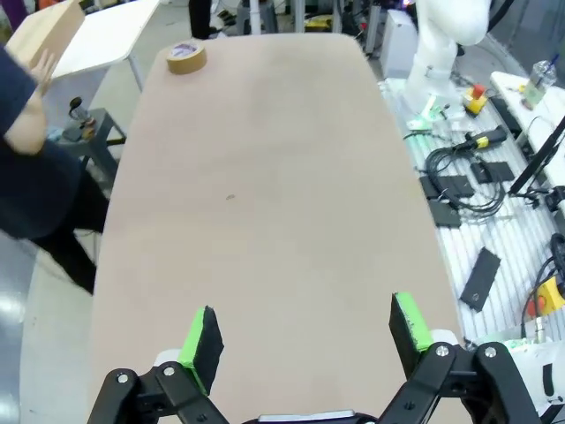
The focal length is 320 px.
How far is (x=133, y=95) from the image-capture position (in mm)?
2076

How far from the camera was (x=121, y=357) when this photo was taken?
0.416 m

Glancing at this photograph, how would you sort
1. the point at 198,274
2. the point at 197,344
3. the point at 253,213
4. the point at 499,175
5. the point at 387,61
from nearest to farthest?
the point at 197,344 < the point at 198,274 < the point at 253,213 < the point at 499,175 < the point at 387,61

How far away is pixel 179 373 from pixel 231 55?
0.859 meters

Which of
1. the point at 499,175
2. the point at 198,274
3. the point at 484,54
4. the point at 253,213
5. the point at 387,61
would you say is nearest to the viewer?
the point at 198,274

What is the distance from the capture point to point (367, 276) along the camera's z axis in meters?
0.482

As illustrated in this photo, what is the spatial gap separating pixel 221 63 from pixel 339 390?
31.14 inches

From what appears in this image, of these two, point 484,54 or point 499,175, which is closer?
point 499,175

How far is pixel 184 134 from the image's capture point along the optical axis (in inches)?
25.18

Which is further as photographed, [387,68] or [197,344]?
[387,68]

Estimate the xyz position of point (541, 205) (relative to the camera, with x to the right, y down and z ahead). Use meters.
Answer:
(0.757, -0.031, 0.707)

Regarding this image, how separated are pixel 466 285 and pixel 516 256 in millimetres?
193

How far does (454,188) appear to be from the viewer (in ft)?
2.376

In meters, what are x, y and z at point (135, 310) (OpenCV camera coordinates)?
(-0.230, 0.149, 0.455)

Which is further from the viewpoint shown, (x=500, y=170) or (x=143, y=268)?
(x=500, y=170)

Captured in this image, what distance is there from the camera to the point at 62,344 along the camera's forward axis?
47.59 inches

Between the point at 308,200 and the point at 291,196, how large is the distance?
0.098 ft

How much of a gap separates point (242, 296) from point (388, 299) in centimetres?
22.4

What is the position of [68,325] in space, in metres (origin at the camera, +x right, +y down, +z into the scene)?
(-1.044, 0.536, 1.259)

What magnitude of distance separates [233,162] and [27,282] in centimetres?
161.4

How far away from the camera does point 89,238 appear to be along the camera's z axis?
1507 mm

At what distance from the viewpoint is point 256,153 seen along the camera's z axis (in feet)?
1.992

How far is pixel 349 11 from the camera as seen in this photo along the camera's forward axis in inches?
88.71
